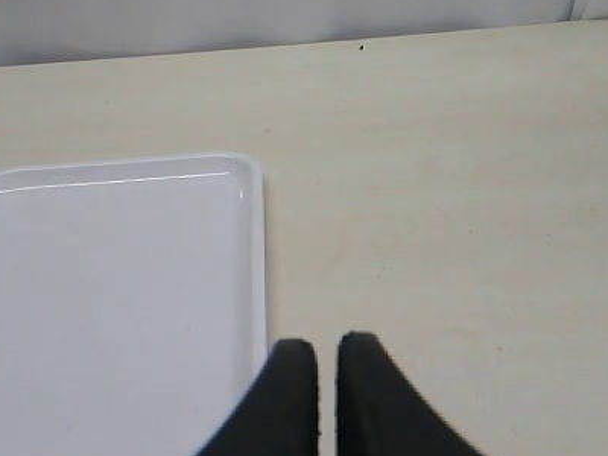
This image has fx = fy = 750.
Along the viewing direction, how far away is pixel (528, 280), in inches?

Depth: 16.7 inches.

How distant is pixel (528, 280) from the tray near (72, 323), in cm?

Around 25.4 centimeters, point to point.

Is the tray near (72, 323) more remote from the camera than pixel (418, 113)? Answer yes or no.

no

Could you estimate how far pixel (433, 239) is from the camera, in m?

Its depth is about 0.459 meters.

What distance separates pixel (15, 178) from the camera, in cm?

I'd say 52.7 centimeters.

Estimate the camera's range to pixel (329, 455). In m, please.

Roughly 0.335 meters.

